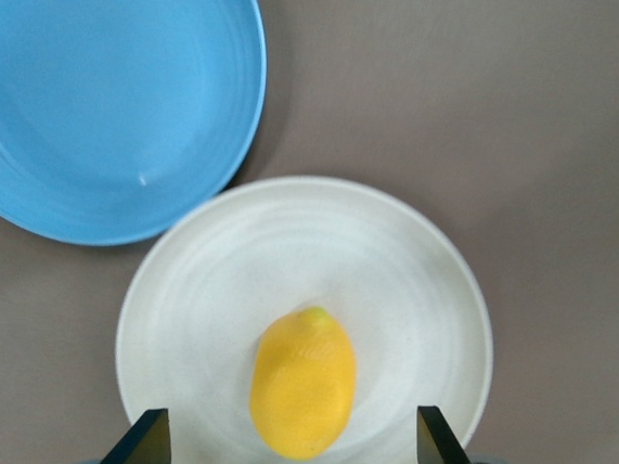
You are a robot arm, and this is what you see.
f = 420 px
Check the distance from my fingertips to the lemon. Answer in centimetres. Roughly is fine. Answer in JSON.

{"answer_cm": 5}

